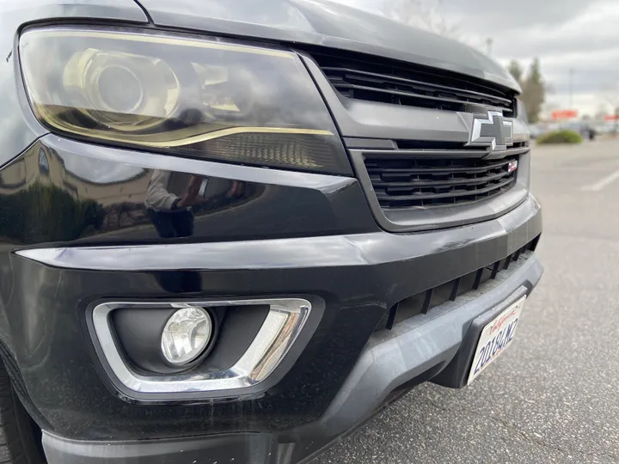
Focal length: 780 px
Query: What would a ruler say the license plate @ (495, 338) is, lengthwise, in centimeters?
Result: Approximately 27.0 cm.
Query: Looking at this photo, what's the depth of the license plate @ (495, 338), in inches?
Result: Approximately 79.7 in.
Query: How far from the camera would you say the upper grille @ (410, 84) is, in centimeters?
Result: Approximately 181.1 cm.
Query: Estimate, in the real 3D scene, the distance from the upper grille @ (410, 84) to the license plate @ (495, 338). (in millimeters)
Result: Approximately 699 mm.
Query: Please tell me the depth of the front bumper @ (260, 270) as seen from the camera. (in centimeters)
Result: Approximately 150.8 cm.
